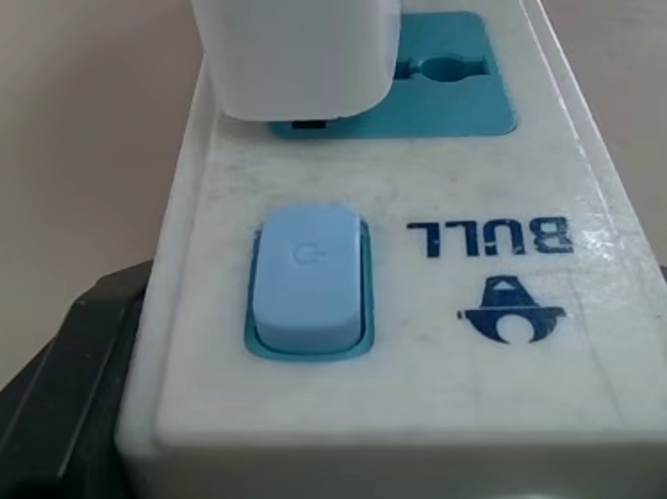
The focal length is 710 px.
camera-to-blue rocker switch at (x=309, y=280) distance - 0.073 m
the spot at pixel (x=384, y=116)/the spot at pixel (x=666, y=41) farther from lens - The spot at pixel (x=666, y=41)
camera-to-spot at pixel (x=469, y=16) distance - 0.117 m
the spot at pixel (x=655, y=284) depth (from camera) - 0.075 m
